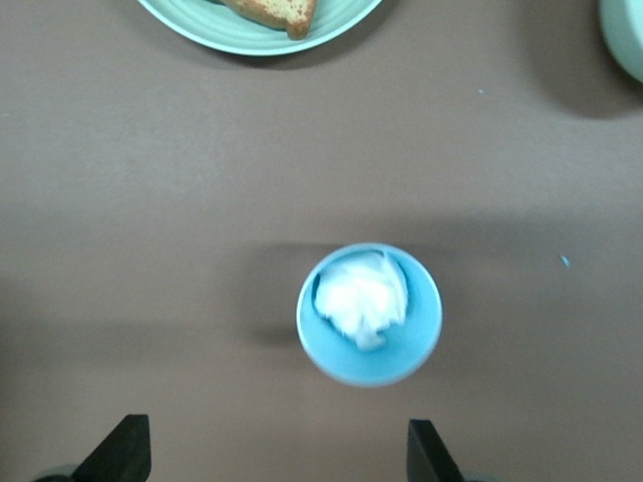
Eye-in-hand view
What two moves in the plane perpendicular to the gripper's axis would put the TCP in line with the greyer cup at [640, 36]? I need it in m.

right: 0.188 m / up: 0.184 m

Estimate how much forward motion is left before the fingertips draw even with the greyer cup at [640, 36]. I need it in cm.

~8.6 cm

